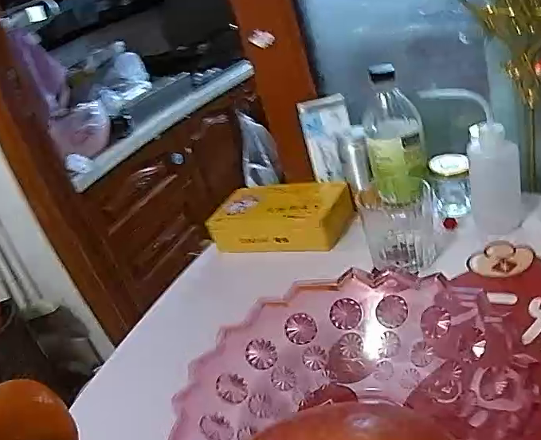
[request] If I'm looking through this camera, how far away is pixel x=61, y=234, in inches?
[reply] 49.2 in
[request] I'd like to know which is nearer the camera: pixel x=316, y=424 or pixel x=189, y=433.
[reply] Pixel x=316, y=424
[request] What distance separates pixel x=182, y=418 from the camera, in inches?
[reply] 14.0 in
